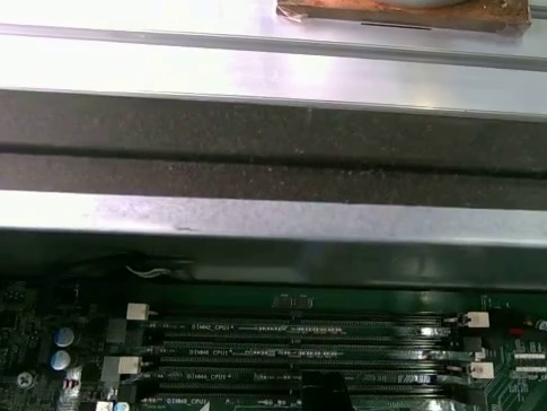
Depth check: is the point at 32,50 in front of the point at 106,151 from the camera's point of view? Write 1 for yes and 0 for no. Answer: 0
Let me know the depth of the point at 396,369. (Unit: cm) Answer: 19.2 centimeters
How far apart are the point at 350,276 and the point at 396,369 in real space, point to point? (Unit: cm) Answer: 5.0 centimeters
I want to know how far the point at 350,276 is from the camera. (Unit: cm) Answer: 18.1 centimeters
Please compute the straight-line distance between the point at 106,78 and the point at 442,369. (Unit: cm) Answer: 23.0 centimeters
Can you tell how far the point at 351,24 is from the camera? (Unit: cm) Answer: 26.7 centimeters
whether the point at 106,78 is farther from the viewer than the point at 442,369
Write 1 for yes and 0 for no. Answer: 1
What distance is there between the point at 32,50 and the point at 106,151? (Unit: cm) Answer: 24.3 centimeters
